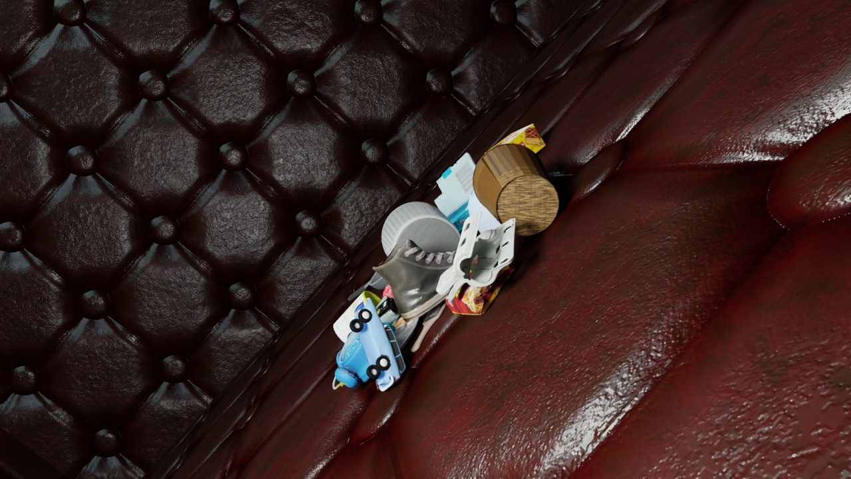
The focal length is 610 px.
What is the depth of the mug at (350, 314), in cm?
136.9
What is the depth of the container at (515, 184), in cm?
102.6
